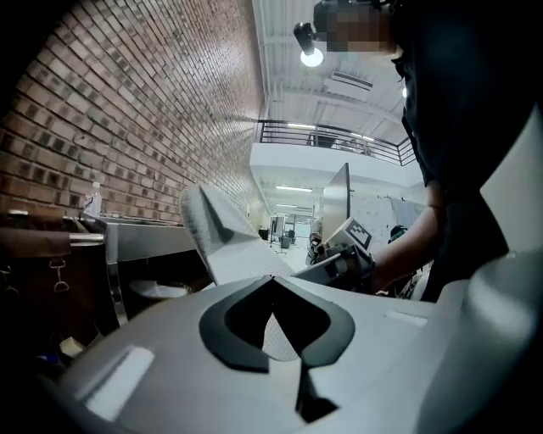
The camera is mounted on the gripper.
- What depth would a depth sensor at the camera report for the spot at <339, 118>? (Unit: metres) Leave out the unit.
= 3.68
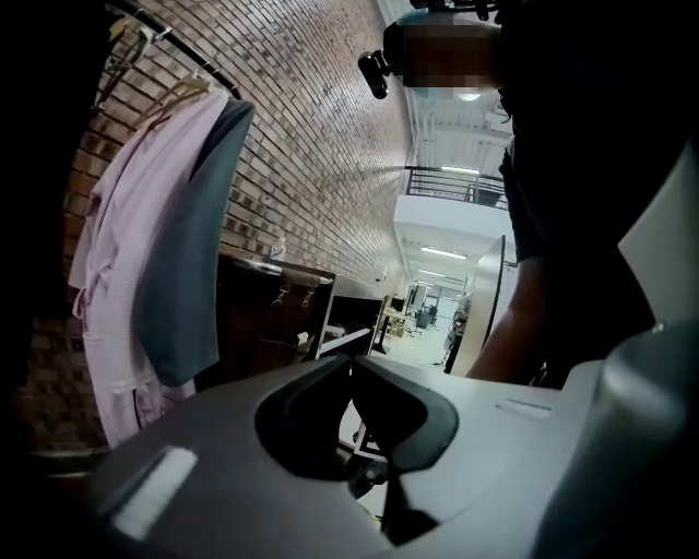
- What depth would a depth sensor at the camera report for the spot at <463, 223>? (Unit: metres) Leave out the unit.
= 2.64
